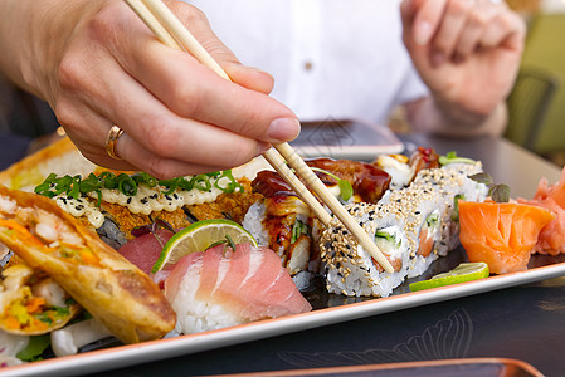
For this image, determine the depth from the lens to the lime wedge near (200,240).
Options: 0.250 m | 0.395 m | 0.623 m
0.395 m
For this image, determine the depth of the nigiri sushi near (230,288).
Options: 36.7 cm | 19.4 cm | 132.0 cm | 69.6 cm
36.7 cm
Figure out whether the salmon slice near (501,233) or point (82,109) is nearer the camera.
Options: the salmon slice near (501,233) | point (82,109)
point (82,109)
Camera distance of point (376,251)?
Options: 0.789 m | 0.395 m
0.395 m
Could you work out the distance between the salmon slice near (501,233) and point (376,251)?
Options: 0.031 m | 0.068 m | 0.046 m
0.068 m
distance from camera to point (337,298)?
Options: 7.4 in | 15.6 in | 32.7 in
15.6 in
